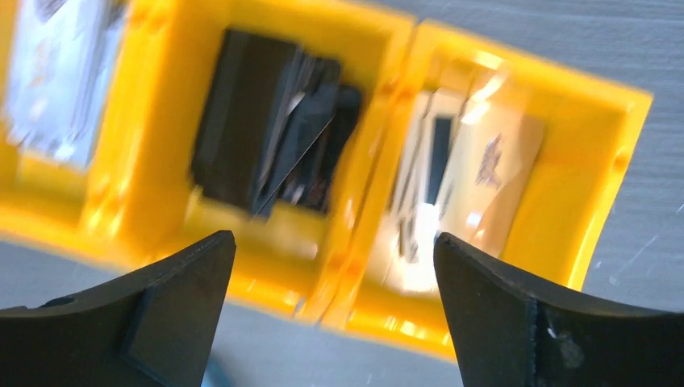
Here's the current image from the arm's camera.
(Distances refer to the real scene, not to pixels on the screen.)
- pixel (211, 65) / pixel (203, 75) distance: 1.1 centimeters
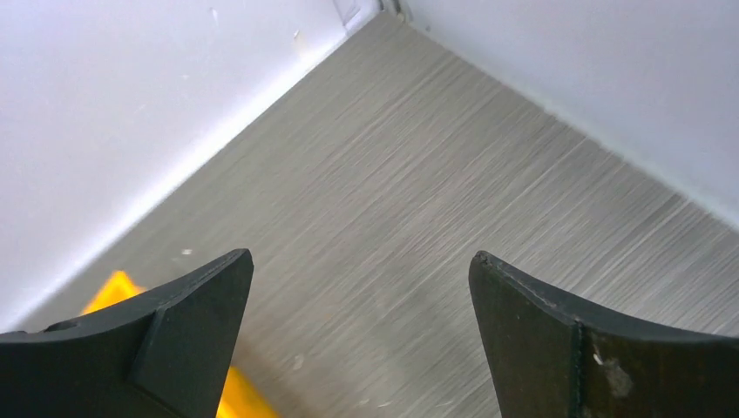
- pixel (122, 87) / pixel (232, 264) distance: 40.5 centimeters
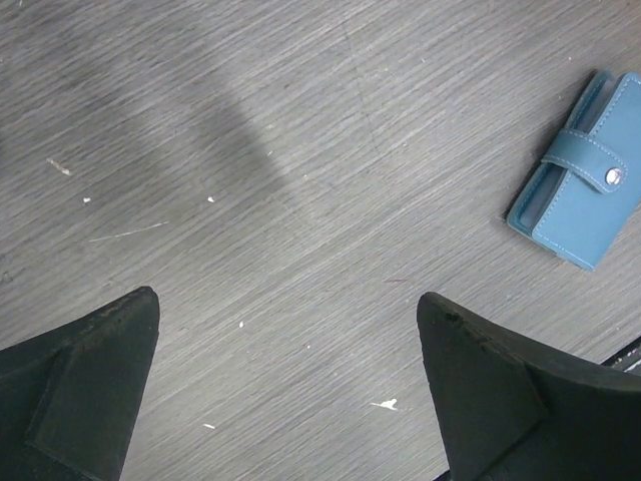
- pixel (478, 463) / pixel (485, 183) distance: 19.3 centimeters
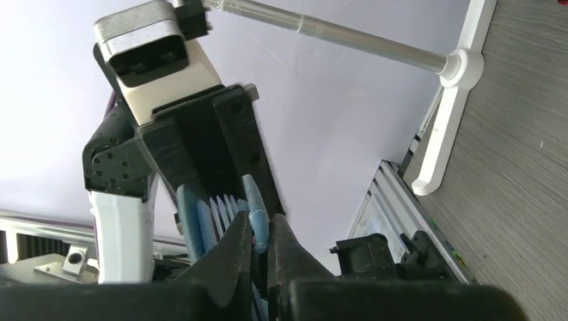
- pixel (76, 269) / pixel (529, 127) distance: 81.6 centimeters
